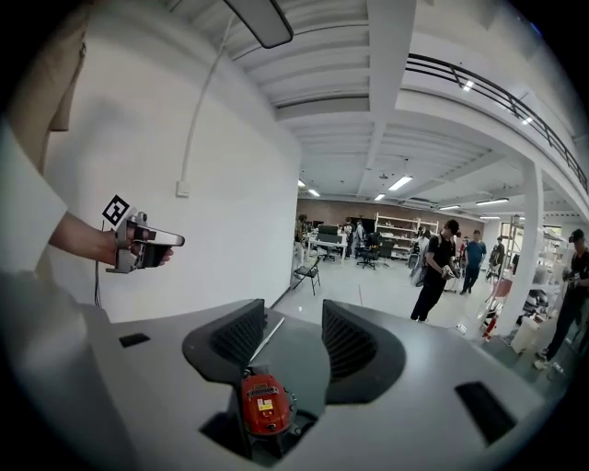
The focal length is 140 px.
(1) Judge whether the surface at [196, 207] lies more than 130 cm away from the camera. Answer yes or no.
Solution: no
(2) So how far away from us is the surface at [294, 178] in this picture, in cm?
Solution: 226.4 cm
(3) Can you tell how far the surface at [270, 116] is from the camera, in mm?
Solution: 1375 mm
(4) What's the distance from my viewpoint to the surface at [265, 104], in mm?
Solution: 1244 mm
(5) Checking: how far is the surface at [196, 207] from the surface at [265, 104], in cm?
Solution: 141.0 cm
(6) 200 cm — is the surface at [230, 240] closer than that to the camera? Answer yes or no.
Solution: yes
